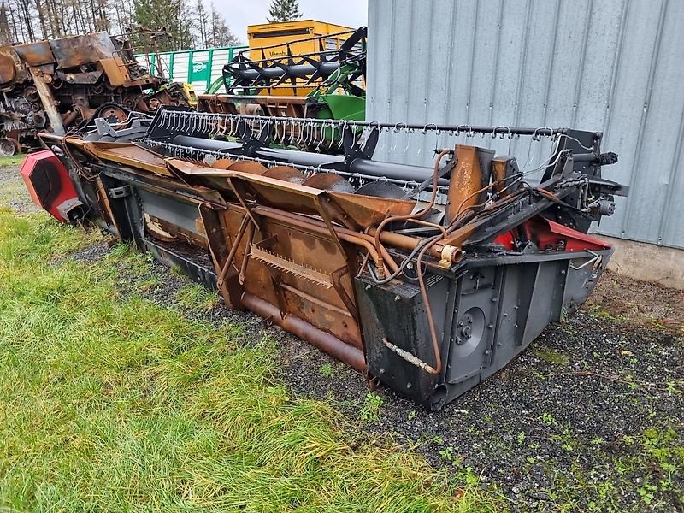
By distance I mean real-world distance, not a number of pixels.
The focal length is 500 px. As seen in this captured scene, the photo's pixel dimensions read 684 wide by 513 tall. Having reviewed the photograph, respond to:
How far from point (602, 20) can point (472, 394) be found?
2.98 metres

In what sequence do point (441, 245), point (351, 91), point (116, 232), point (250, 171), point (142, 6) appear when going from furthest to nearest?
1. point (142, 6)
2. point (351, 91)
3. point (116, 232)
4. point (250, 171)
5. point (441, 245)

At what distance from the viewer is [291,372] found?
8.79 ft

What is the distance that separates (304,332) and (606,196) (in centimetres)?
188

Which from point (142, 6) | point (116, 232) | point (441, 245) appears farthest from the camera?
point (142, 6)

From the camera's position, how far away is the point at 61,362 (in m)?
2.78

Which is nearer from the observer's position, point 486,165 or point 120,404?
point 486,165

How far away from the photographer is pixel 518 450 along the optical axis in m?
2.09

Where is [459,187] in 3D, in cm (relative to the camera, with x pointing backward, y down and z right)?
(-196, -27, 46)

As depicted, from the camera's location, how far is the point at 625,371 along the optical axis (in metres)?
2.68

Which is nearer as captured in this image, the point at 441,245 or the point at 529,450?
the point at 441,245

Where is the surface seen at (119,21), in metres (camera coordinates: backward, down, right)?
(-33.16, -15.56, -14.77)

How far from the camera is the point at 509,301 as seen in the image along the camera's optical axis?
7.75ft

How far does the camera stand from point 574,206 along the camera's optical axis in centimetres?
258

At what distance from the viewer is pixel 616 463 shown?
2.01 meters

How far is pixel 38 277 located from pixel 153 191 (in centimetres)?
131

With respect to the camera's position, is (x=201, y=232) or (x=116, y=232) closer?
(x=201, y=232)

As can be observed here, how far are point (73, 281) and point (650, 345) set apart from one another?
401 cm

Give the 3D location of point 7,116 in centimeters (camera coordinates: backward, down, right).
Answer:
(-1195, -334, -800)

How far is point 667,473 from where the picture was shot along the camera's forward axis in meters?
1.96

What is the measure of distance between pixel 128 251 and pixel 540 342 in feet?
11.4

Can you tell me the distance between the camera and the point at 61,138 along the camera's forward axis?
4.16 meters

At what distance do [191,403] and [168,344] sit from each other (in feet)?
2.19
